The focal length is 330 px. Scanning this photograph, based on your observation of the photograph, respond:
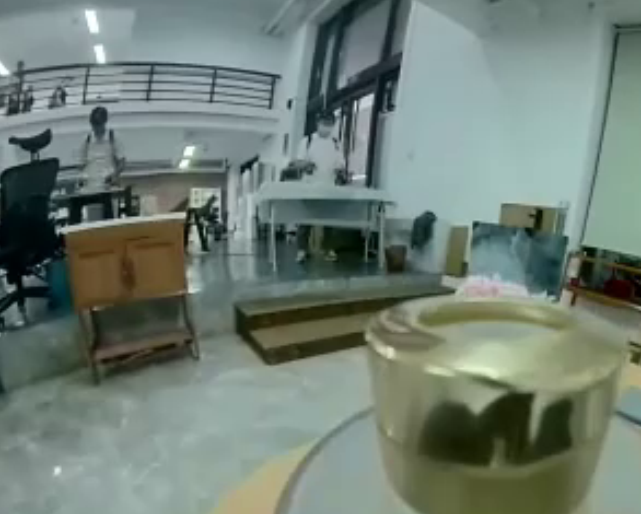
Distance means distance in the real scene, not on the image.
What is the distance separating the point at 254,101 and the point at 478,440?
810.9 centimetres

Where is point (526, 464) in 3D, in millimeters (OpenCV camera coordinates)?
(34, 35, 42)

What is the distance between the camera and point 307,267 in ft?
9.894

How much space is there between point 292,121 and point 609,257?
19.448 ft

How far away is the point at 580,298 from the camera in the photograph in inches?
65.00

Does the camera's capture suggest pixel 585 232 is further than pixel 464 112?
No

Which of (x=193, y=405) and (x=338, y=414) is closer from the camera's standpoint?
(x=338, y=414)

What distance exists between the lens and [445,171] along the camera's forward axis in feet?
9.778

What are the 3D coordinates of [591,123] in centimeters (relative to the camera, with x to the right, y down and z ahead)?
(163.4, -105.4, 177.4)

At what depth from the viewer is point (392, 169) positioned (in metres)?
3.668

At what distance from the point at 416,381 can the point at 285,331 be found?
1.919 meters

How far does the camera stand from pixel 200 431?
1.158m

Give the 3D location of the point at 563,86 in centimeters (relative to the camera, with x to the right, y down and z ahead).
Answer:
(151.4, -135.9, 195.9)

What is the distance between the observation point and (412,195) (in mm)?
3375

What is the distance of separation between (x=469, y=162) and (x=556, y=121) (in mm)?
831

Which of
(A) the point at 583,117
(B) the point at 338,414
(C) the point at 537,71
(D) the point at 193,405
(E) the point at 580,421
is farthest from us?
(C) the point at 537,71

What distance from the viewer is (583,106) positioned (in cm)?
182.1

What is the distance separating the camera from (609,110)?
5.775ft

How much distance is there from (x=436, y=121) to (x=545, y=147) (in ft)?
3.993

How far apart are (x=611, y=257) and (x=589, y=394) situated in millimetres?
2464

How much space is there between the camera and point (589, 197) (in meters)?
1.862

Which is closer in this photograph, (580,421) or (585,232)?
(580,421)

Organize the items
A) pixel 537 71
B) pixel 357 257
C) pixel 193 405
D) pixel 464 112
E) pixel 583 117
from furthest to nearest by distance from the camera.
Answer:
pixel 357 257 > pixel 464 112 > pixel 537 71 > pixel 583 117 > pixel 193 405
